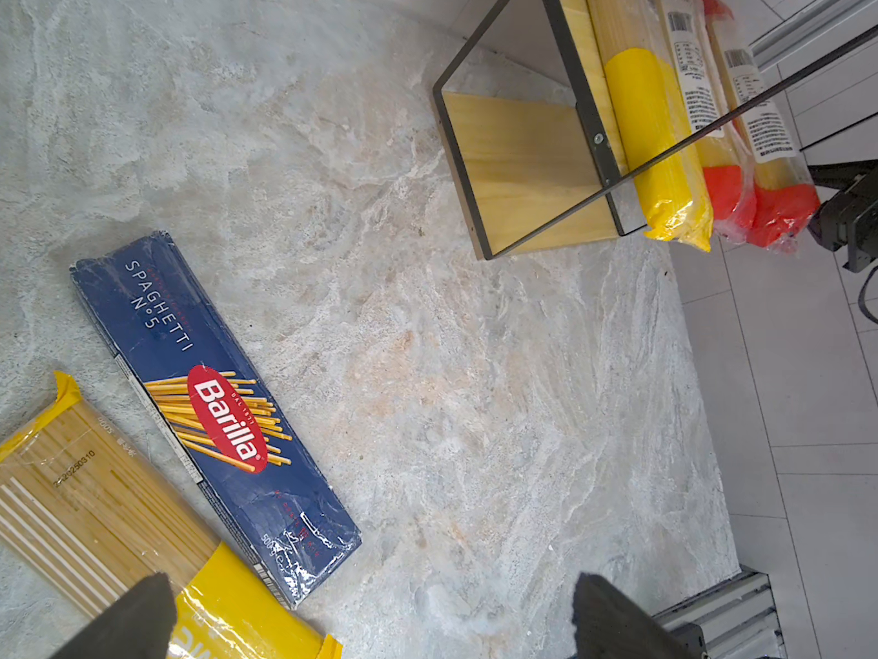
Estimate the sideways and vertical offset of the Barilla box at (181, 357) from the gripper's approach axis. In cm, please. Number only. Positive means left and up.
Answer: 14.0, -6.1
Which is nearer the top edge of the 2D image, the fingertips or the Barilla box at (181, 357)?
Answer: the Barilla box at (181, 357)
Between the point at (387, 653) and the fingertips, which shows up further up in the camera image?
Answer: the fingertips
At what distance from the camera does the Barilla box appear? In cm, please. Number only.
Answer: 30.8
